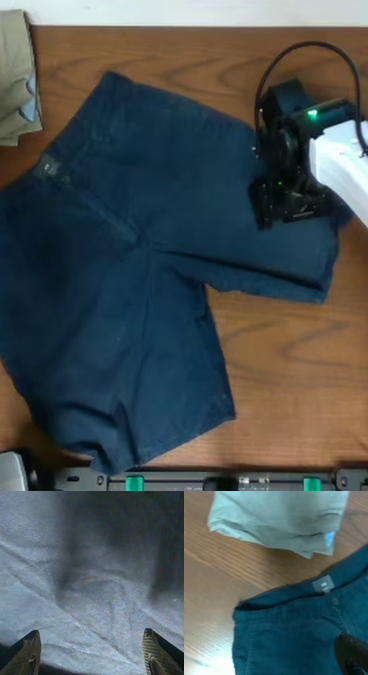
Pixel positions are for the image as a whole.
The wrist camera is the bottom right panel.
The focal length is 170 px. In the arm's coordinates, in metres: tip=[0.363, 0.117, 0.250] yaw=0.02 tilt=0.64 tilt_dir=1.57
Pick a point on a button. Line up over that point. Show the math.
Button: at (334, 601)
Going straight down, the gripper lands at: (253, 622)
Offset right in the picture ≈ 0.175 m
Offset up in the picture ≈ 0.045 m
Picture right, in the arm's axes = (cos(yaw), sin(yaw)) = (cos(0.02), sin(0.02)) = (1.000, 0.020)
Picture up, in the arm's axes = (-sin(yaw), cos(yaw)) = (-0.020, 1.000)
Move = offset right * picture right + offset up * picture up = 0.175 * (1.000, 0.020) + 0.045 * (-0.020, 1.000) = (0.174, 0.049) m
Goal = tip + move = (0.363, 0.117) + (0.174, 0.049) = (0.537, 0.166) m
Distance to move = sqrt(0.174^2 + 0.049^2) = 0.181 m
Lined up before the move (within 0.02 m)? 0.181 >= 0.02, so no
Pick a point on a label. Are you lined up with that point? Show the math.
Label: at (324, 585)
Going straight down, the gripper lands at: (253, 622)
Offset right in the picture ≈ 0.155 m
Offset up in the picture ≈ 0.080 m
Picture right, in the arm's axes = (cos(yaw), sin(yaw)) = (cos(0.02), sin(0.02)) = (1.000, 0.020)
Picture up, in the arm's axes = (-sin(yaw), cos(yaw)) = (-0.020, 1.000)
Move = offset right * picture right + offset up * picture up = 0.155 * (1.000, 0.020) + 0.080 * (-0.020, 1.000) = (0.153, 0.083) m
Goal = tip + move = (0.363, 0.117) + (0.153, 0.083) = (0.516, 0.200) m
Distance to move = sqrt(0.153^2 + 0.083^2) = 0.174 m
Lined up (within 0.02 m)? 0.174 >= 0.02, so no
